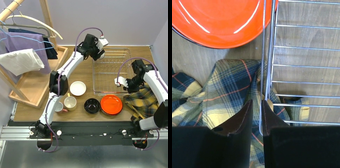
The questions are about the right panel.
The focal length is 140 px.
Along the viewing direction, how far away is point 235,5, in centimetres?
18.5 cm
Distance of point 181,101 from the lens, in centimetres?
26.3 cm
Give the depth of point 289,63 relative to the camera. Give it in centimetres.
24.5 cm
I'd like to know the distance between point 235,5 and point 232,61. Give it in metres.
0.077 m
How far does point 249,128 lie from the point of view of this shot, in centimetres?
11.4 cm
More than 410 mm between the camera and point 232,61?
nope
